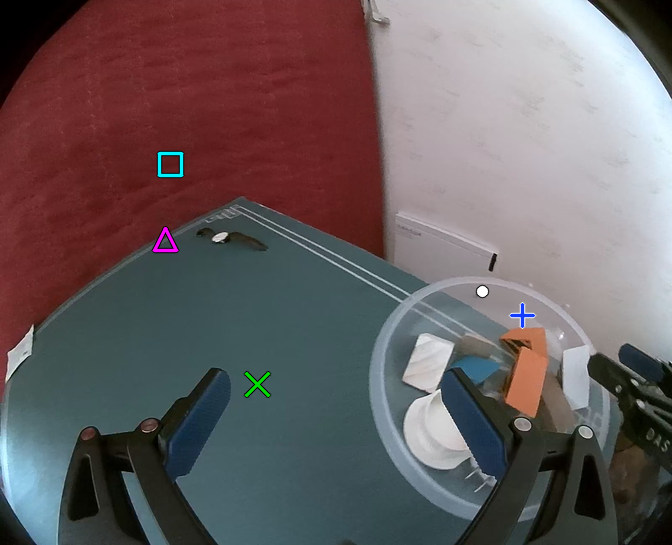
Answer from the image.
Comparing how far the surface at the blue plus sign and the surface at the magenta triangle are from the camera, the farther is the surface at the magenta triangle.
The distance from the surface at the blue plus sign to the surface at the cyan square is 25.6 inches.
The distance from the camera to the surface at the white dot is 9.5 inches.
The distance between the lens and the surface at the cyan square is 16.2 inches.
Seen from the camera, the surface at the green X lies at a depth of 8.2 inches.
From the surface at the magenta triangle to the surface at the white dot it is 22.4 inches.
